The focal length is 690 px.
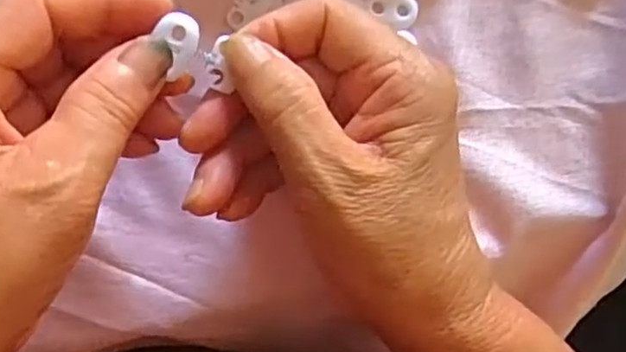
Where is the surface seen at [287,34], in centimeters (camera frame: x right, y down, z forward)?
(-0.9, -4.8, 23.2)

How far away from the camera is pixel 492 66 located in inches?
11.23

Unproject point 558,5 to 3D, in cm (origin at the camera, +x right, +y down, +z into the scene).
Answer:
(10.1, -7.0, 28.3)

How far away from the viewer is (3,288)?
0.19m

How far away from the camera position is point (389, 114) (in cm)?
22.2

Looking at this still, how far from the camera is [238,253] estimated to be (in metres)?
0.29

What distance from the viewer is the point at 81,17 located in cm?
21.4

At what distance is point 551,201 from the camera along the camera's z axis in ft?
0.94

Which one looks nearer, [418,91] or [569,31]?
[418,91]

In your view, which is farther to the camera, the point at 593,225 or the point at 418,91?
the point at 593,225

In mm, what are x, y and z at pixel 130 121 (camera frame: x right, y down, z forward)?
(-56, -17, 214)

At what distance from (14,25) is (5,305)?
80 millimetres

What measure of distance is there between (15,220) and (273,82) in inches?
3.36

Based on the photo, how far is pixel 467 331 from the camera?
0.747 feet

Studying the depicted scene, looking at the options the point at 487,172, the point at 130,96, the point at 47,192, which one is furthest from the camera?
the point at 487,172

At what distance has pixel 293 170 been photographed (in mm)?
214

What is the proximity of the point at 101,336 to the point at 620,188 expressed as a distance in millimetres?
224

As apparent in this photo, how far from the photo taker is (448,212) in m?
0.22

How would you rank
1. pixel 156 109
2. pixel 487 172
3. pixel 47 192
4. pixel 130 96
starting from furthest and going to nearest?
pixel 487 172 > pixel 156 109 > pixel 130 96 > pixel 47 192

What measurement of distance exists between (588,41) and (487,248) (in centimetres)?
9.6

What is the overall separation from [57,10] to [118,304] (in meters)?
0.13
